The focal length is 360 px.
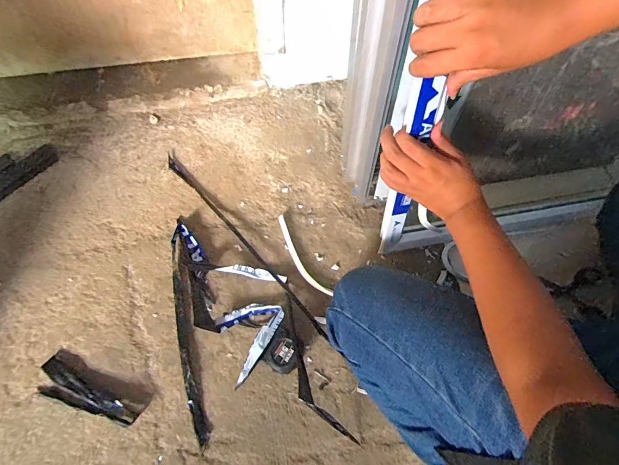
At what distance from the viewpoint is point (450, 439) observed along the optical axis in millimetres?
438

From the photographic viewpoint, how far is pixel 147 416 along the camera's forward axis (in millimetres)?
625

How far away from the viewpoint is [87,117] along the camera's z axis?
795 mm

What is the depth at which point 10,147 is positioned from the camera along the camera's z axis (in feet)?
2.554

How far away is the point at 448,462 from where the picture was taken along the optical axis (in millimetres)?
459

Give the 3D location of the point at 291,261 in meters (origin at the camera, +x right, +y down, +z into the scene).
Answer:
(-0.036, 0.057, 0.709)

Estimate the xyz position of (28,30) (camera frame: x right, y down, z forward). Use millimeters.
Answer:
(-536, -384, 694)

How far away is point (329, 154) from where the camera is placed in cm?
79.9

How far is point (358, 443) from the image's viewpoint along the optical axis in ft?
1.994

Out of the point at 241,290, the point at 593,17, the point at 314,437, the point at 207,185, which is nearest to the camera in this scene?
the point at 593,17

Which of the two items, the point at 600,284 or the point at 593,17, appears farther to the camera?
the point at 600,284

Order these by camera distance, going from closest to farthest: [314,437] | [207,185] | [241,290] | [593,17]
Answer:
[593,17]
[314,437]
[241,290]
[207,185]

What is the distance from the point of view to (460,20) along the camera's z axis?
1.102ft

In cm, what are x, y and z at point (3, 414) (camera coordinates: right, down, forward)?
(-52.2, 31.0, 62.2)

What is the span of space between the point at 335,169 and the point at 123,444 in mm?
638

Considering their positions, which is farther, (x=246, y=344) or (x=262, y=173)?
(x=262, y=173)

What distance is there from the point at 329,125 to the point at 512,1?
1.669 feet

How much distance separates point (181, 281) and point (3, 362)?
33.4 centimetres

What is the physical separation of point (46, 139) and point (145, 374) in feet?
1.803

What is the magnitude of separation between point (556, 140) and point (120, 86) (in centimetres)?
87.6

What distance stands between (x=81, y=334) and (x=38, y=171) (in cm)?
36.4

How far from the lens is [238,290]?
0.697 metres
